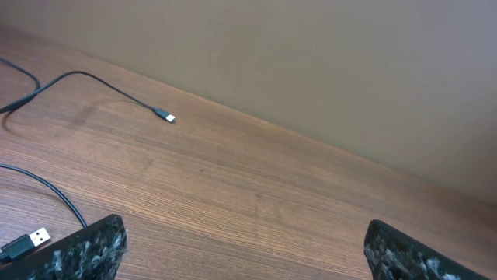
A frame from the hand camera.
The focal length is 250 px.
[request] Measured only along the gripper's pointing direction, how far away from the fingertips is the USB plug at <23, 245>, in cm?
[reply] 7.9 cm
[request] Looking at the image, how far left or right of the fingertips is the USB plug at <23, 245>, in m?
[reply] left 0.190 m
